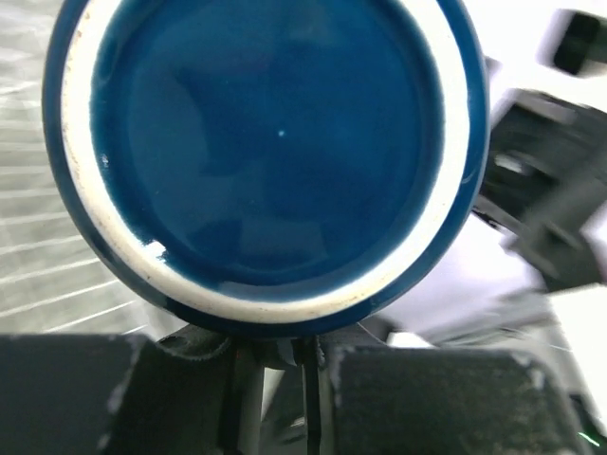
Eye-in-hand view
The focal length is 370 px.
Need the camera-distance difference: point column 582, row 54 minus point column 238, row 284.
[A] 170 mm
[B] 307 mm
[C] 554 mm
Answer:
A
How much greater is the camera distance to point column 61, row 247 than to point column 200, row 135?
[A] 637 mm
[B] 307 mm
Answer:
B
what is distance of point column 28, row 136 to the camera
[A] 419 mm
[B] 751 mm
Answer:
A
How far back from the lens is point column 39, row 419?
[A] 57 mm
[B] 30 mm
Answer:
B
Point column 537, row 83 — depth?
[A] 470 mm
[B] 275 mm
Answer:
B
